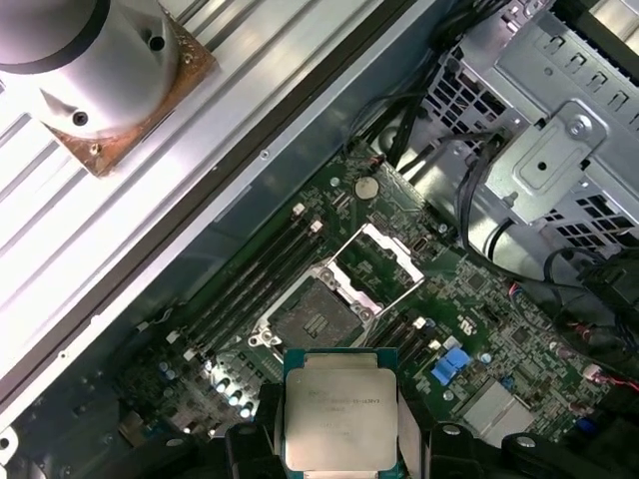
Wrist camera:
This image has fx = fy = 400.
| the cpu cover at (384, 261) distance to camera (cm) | 33.9 |
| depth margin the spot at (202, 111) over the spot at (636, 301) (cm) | 11.3 |
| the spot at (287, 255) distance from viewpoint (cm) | 33.8 |
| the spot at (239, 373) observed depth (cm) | 32.7 |
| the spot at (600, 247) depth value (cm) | 31.3 |
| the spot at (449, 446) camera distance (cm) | 10.3 |
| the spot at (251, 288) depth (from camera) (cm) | 33.7 |
